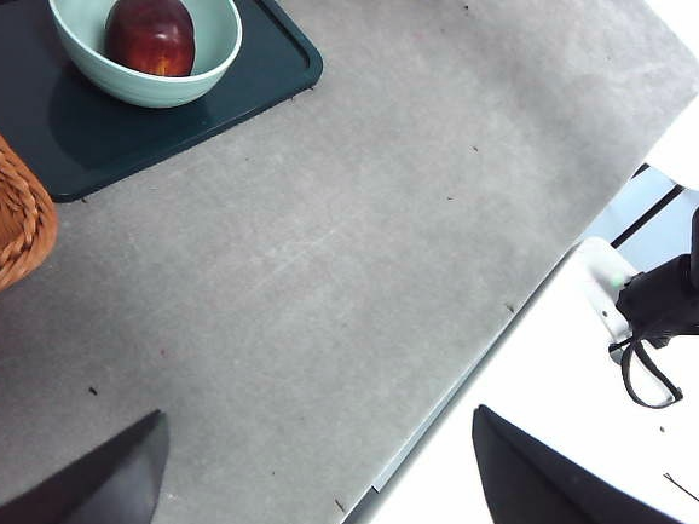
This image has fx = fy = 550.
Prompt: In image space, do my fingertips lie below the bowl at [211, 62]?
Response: yes

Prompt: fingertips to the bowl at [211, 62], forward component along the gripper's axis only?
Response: 32.0 cm

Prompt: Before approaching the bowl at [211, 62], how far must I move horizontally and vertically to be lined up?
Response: left 8.0 cm and up 8.6 cm

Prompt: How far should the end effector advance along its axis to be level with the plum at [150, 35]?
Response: 28.1 cm

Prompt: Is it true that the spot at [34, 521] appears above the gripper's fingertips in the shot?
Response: no

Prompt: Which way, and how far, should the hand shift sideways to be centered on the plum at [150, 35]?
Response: left 11.0 cm

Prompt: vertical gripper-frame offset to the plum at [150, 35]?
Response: up 10.0 cm

